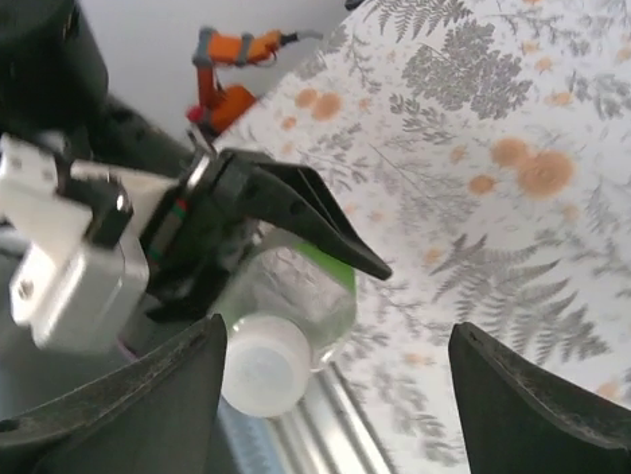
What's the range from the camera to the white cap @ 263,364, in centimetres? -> 18.6 centimetres.
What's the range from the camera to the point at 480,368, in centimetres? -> 11.2 centimetres.
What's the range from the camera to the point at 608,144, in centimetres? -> 43.5 centimetres.
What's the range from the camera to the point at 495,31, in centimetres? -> 55.3 centimetres.
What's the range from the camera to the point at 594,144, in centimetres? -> 44.3 centimetres.
